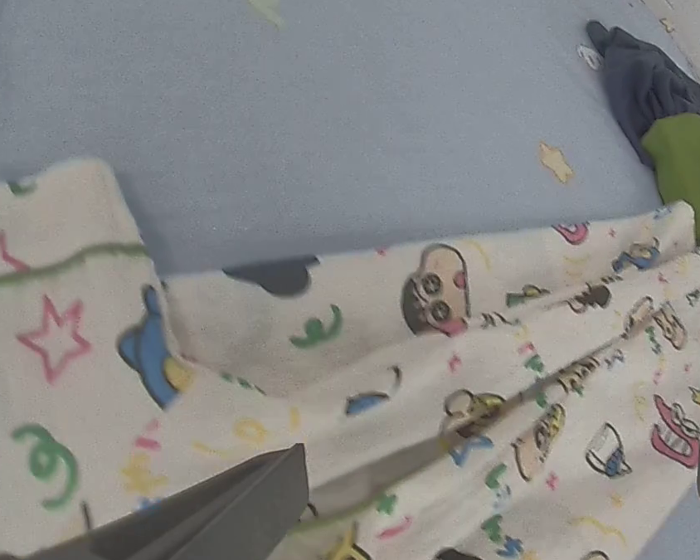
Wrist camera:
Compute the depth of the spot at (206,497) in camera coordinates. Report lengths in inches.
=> 3.1
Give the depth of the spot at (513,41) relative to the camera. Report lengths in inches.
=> 13.2
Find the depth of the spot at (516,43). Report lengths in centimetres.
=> 33.5
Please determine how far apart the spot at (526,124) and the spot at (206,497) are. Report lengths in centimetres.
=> 30.6
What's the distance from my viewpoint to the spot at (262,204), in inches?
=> 7.5
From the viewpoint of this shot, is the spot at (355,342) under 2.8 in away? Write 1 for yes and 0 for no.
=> 0
